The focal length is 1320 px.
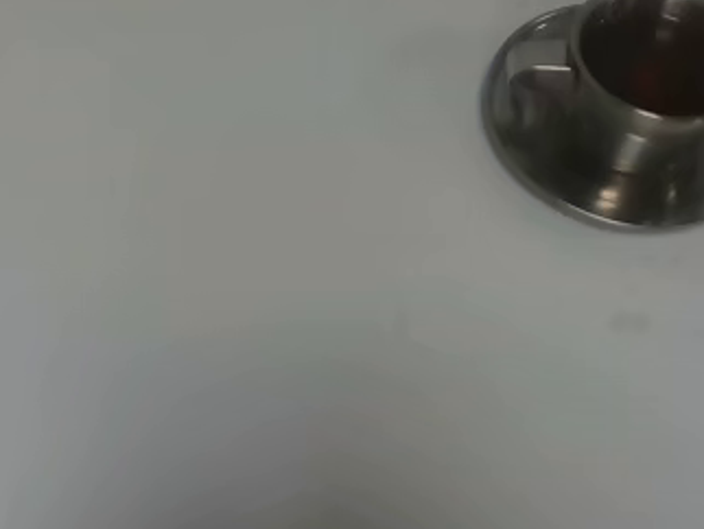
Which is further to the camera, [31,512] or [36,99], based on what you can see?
[36,99]

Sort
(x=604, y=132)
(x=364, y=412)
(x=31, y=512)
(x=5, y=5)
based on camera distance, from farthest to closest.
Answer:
(x=5, y=5) → (x=604, y=132) → (x=364, y=412) → (x=31, y=512)

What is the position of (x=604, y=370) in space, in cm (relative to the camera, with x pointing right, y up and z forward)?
(7.6, -3.2, 40.3)

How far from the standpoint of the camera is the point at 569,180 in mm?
429

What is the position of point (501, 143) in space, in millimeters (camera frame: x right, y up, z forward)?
(49, 40, 439)

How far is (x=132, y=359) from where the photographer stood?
1.267 feet

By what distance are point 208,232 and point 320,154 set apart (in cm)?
4.9

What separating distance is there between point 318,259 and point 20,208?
0.094 m

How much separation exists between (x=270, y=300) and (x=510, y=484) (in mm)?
91

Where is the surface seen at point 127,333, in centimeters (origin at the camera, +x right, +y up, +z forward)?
(-6.6, -2.0, 39.1)

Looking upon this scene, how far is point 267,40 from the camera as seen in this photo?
1.514ft

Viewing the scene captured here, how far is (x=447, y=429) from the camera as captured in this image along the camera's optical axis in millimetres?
386

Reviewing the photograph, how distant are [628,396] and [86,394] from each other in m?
0.161

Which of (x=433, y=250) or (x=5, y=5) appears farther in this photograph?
(x=5, y=5)

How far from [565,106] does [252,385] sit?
0.444ft

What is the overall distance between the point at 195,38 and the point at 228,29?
1.2 centimetres

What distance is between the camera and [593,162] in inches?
16.78

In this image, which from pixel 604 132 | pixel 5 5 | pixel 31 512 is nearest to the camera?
pixel 31 512

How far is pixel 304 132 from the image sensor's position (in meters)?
0.441

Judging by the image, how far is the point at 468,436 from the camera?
386 mm

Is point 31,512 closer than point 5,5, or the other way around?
point 31,512

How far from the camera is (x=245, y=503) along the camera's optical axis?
0.365 metres

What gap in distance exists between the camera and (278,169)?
43.1 cm
